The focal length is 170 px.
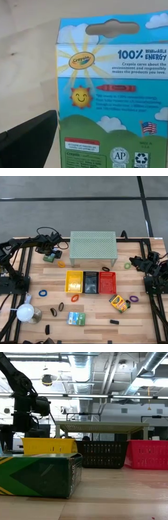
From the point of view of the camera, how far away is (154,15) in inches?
3.70

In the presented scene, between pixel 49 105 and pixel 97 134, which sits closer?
pixel 97 134

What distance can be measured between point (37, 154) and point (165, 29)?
93 mm

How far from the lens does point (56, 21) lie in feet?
0.468

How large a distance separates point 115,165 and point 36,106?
0.092 meters

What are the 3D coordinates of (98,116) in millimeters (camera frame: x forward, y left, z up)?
(97, -9, -19)

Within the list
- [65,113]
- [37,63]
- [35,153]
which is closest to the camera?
[35,153]

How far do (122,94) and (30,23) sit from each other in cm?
10.4

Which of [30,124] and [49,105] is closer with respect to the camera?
[30,124]

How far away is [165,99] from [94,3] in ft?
0.297

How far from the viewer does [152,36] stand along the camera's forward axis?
0.293 feet

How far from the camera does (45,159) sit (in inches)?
3.70

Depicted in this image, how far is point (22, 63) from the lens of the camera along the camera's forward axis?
15.8cm

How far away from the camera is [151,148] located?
0.090 m

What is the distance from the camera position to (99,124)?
98mm

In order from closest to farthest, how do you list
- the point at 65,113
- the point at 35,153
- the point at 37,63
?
the point at 35,153 < the point at 65,113 < the point at 37,63

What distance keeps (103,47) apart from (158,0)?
0.063 metres

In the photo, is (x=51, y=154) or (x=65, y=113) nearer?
(x=65, y=113)

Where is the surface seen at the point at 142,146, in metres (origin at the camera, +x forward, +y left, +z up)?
(0.092, -0.033, -0.035)

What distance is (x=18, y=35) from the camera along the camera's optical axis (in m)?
0.155

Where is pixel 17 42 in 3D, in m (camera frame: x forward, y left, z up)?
(0.156, 0.057, 0.036)

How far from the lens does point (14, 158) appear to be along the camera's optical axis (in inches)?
2.69
